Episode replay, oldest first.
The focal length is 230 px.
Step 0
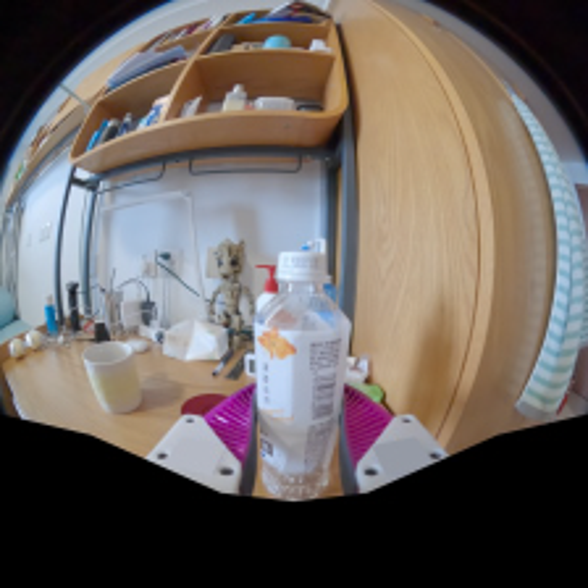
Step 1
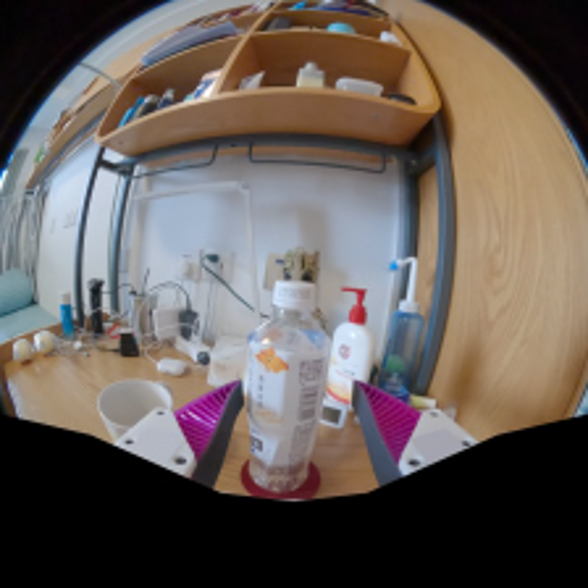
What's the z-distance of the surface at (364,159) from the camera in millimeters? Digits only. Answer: 468
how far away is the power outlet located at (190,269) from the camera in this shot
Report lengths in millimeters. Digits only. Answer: 567
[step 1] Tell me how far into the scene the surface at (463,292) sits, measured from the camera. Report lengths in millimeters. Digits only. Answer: 297
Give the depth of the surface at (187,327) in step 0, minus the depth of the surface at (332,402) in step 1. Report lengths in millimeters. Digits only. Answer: 148
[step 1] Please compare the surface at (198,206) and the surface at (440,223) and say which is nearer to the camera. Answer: surface at (440,223)
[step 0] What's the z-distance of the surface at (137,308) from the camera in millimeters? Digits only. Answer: 522
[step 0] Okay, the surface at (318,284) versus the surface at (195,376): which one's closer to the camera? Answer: surface at (318,284)
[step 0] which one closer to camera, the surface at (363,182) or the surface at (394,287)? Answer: surface at (394,287)
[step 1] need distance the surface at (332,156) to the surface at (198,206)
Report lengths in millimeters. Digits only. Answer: 374
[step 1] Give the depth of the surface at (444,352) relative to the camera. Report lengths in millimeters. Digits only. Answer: 330
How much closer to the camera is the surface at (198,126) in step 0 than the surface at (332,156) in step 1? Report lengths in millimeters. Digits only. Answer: 119
